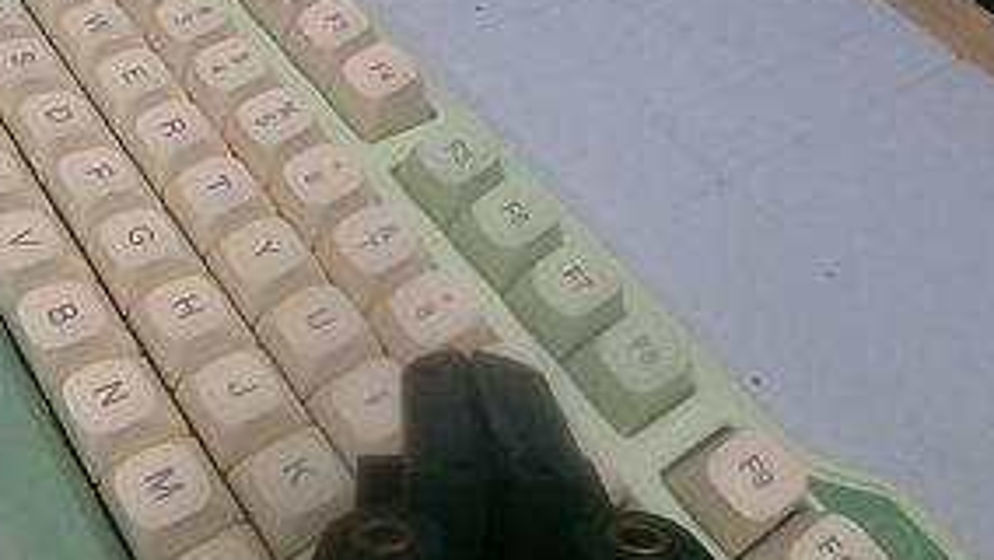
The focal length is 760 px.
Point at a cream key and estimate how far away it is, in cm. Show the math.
Pixel: (194, 327)
Edges: (144, 346), (225, 305)
Span in the image = sqrt((225 - 144)**2 + (346 - 305)**2) = 91 px
Actual span ~ 1.6 cm
Distance = focal length * actual span / span in the image = 760 * 1.6 / 91 = 13.4 cm
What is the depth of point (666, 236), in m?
0.213
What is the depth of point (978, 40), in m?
0.335
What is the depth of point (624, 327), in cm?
14.1
